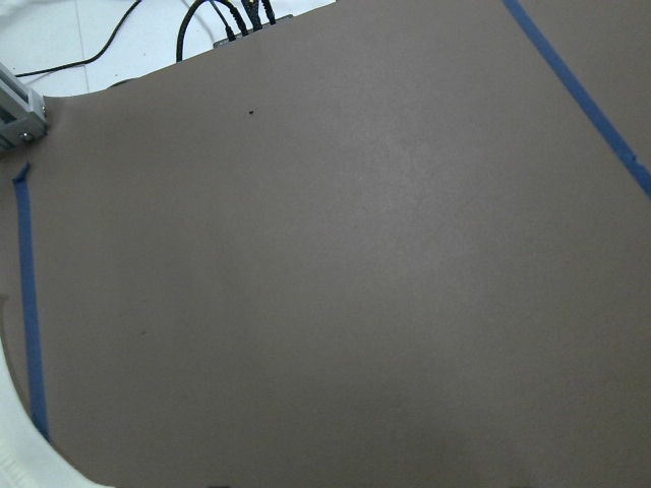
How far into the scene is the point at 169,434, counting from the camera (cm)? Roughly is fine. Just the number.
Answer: 27
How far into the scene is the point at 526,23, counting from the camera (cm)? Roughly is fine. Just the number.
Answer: 35
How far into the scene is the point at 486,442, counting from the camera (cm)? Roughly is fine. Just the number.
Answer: 24
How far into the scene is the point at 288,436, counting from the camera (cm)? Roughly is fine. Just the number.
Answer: 26
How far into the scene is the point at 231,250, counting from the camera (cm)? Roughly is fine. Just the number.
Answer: 31
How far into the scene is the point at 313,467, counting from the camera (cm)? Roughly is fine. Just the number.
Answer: 25
